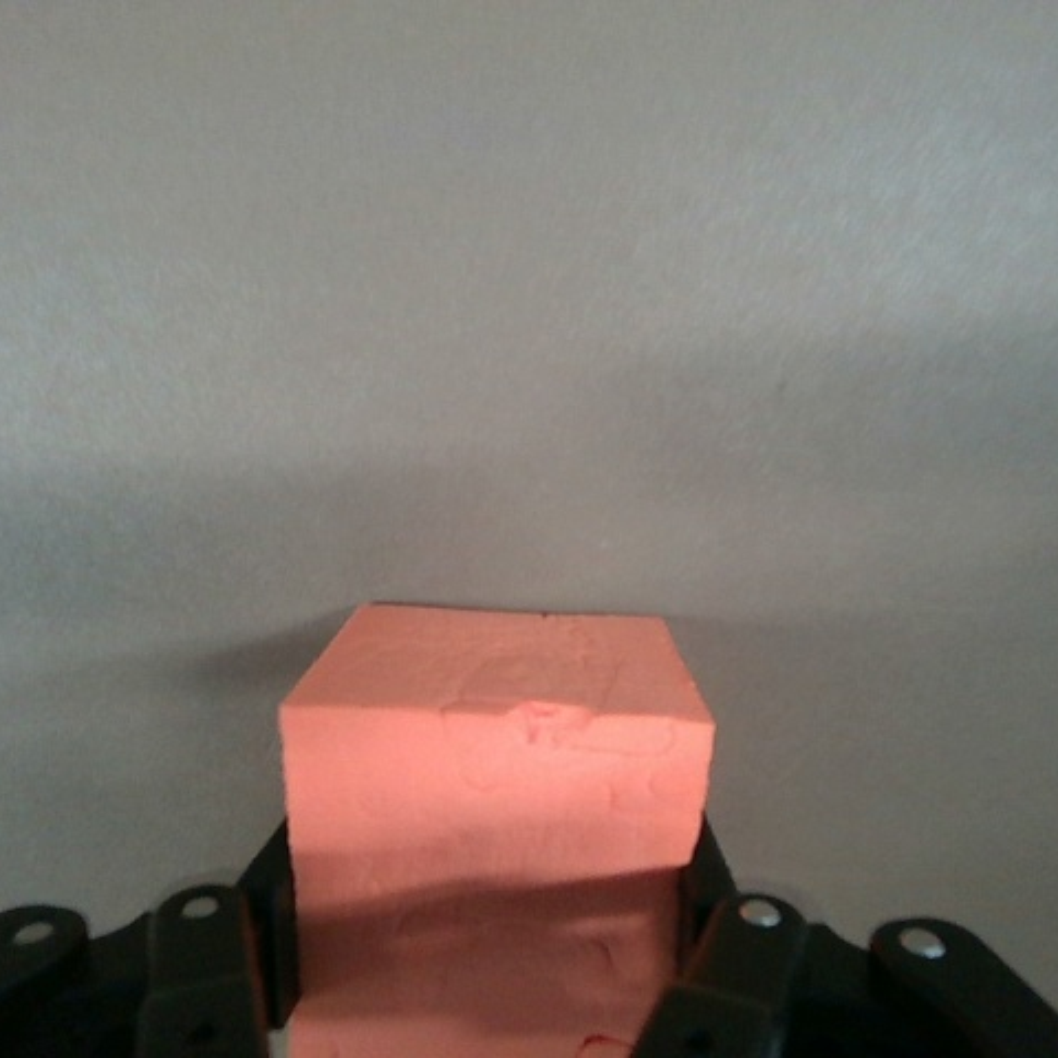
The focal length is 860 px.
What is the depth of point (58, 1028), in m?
0.101
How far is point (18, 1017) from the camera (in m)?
0.096
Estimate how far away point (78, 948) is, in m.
0.105
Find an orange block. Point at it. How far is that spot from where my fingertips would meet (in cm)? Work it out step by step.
Where the fingertips would meet: at (502, 861), depth ≈ 16.4 cm
Orange block: at (497, 770), depth ≈ 12.6 cm
Ahead = object depth − fingertip depth = 12.6 − 16.4 = -3.8 cm
Right of the fingertips ≈ 0.2 cm
Down from the fingertips ≈ -2.8 cm
Distance = √(ahead² + right² + down²) = √((-3.8)² + 0.2² + (-2.8)²) = 4.7 cm
